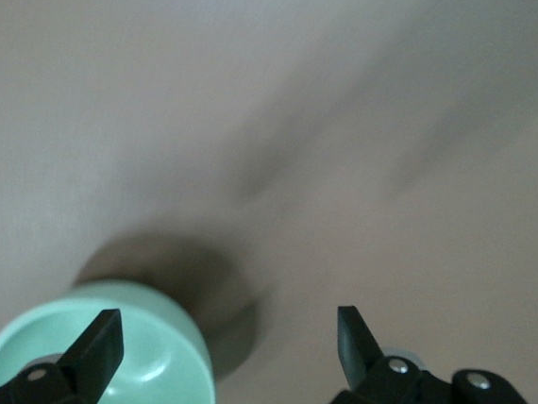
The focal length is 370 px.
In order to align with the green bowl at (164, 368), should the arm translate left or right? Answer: left
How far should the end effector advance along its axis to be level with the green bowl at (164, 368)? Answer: around 76 millimeters
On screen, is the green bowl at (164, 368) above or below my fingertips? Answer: below
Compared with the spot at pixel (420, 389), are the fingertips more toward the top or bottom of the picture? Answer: top
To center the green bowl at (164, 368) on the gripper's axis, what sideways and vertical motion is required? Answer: 51 millimeters to the left, 79 millimeters down
